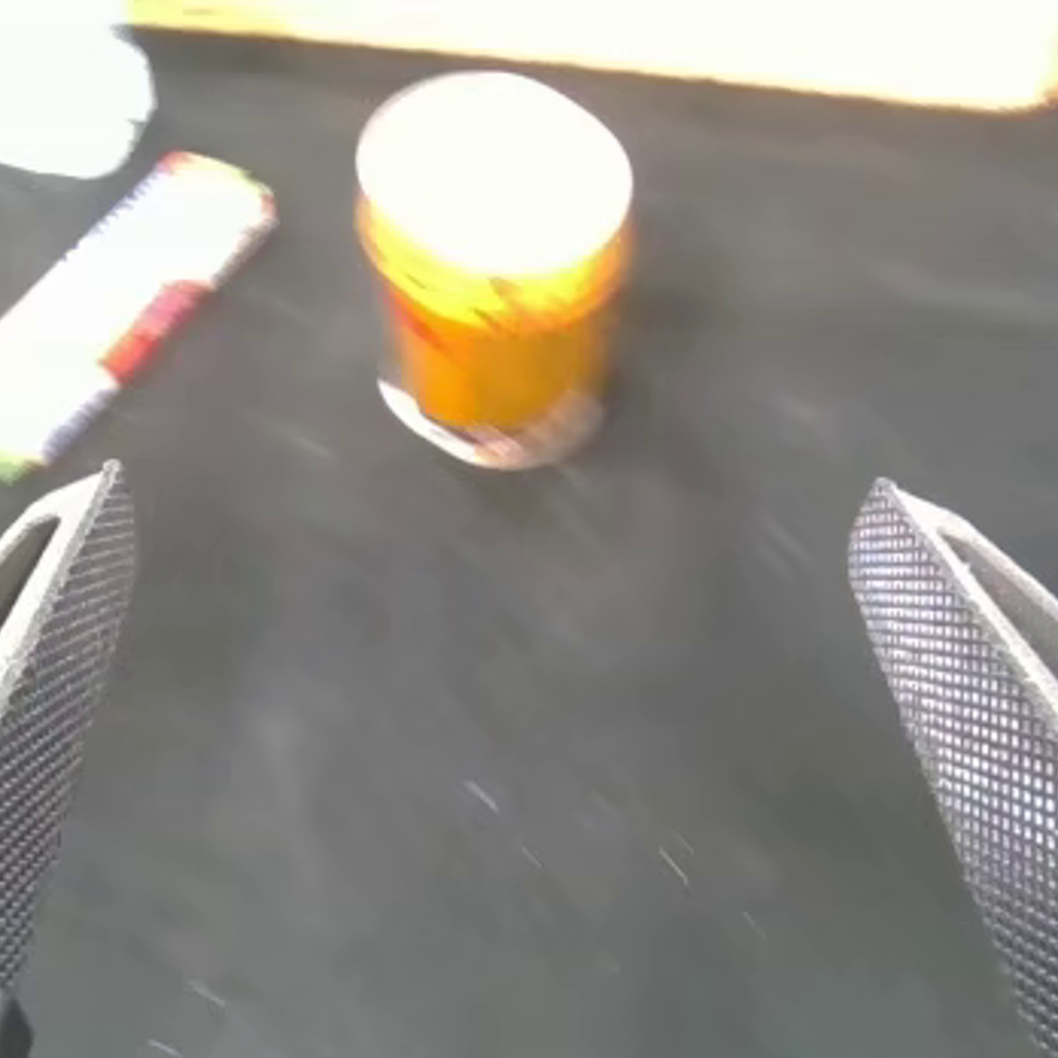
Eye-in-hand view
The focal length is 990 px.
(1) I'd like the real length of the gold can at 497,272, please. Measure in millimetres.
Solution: approx. 110 millimetres
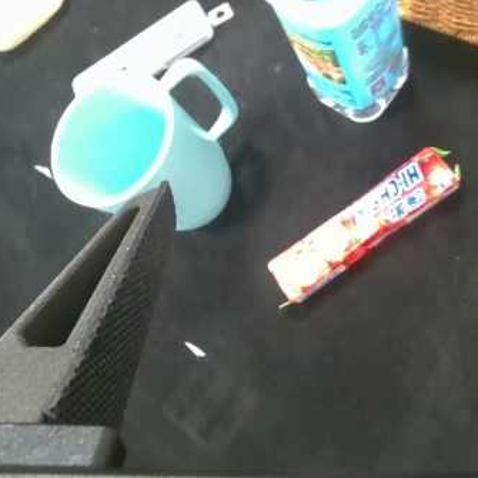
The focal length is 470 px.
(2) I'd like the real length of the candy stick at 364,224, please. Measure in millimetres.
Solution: approx. 128 millimetres
